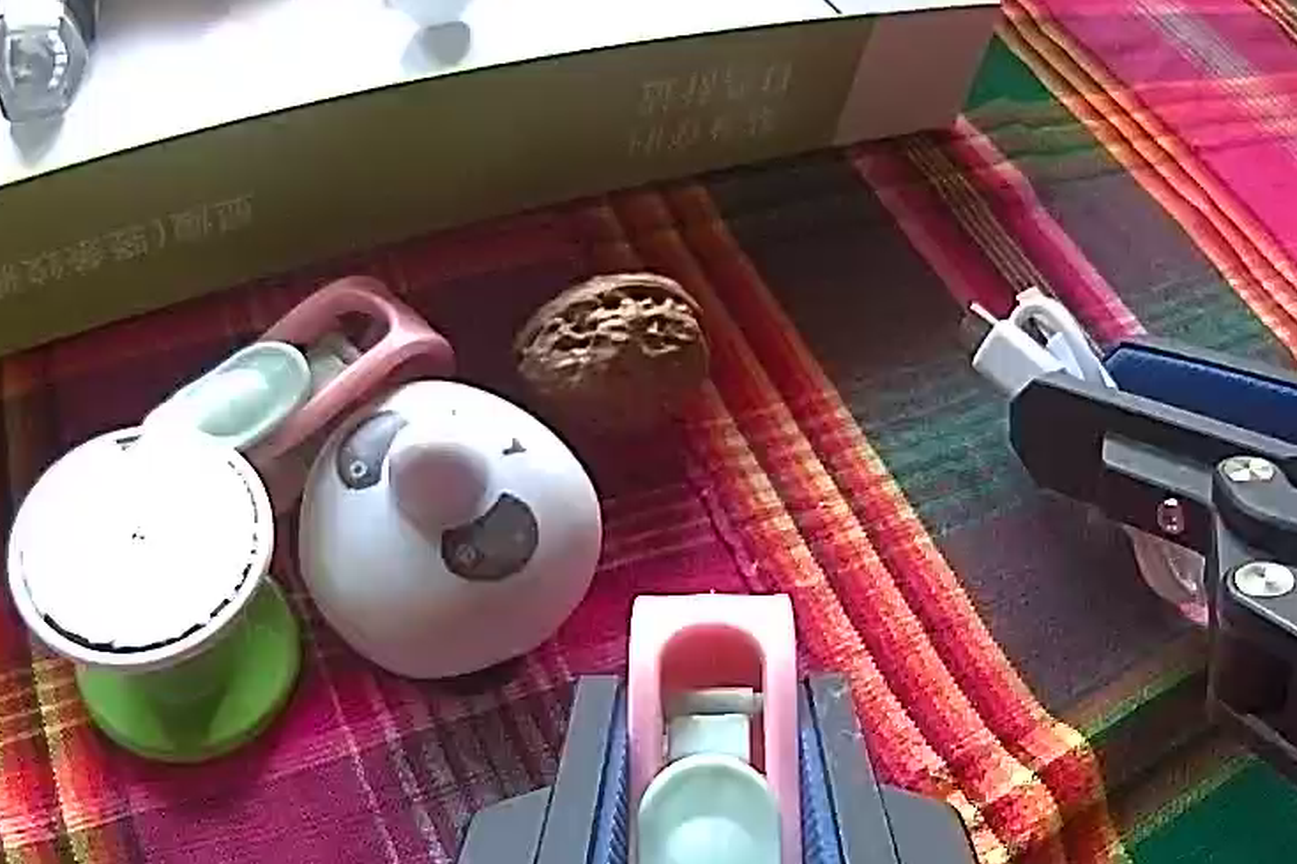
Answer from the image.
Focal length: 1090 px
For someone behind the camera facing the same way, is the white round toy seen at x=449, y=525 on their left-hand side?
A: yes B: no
A
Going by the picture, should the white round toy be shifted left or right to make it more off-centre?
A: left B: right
A
